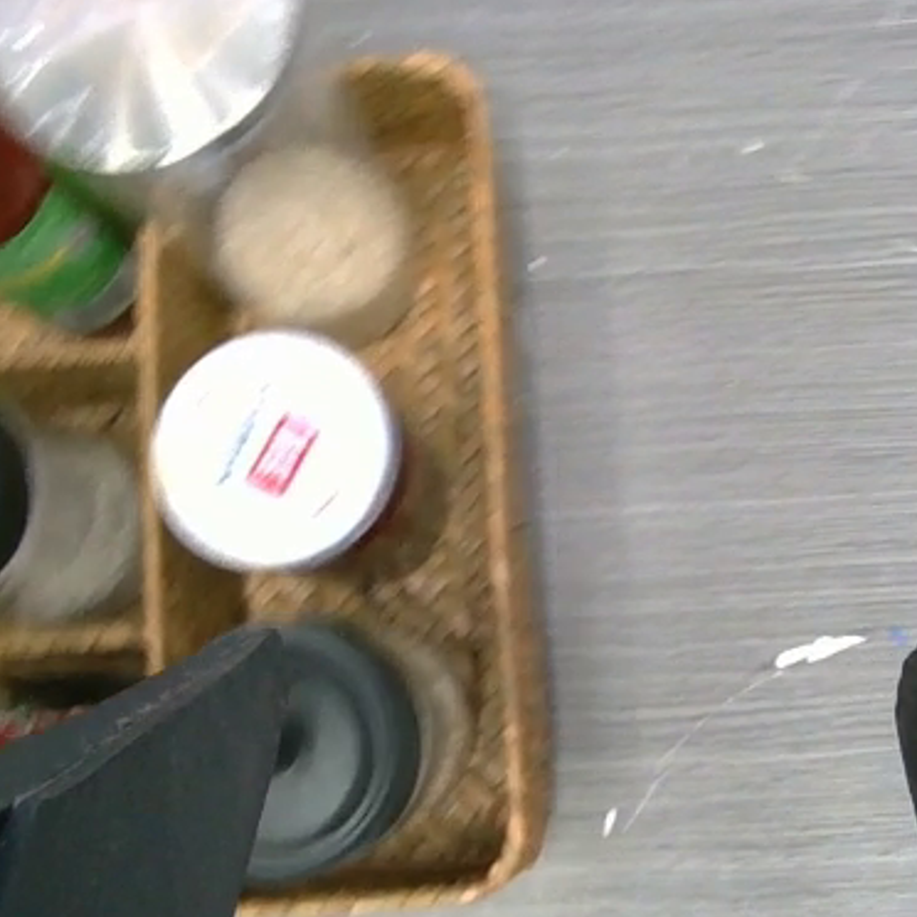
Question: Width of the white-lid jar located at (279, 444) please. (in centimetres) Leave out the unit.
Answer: 6.5

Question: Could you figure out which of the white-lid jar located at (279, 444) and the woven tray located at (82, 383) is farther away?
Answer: woven tray

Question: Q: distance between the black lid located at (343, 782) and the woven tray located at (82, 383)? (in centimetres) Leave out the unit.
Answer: 17.7

